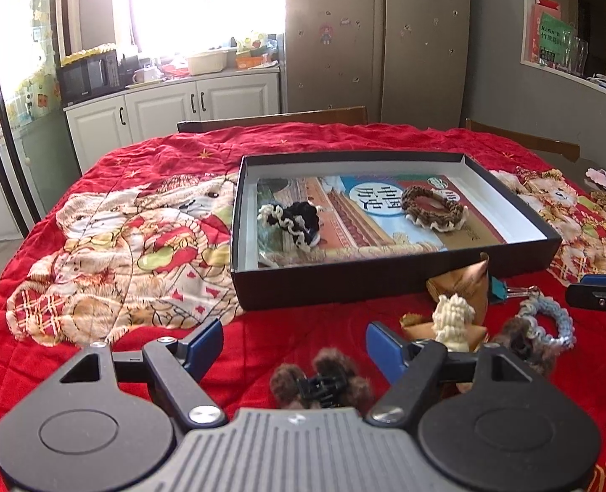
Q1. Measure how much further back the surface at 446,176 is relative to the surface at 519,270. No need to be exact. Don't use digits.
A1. Sixteen centimetres

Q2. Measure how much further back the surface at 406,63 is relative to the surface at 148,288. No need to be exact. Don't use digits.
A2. Ninety-nine centimetres

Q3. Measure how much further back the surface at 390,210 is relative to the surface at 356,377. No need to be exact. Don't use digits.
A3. Eighteen centimetres

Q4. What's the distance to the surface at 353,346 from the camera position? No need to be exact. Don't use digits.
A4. Twenty-one centimetres

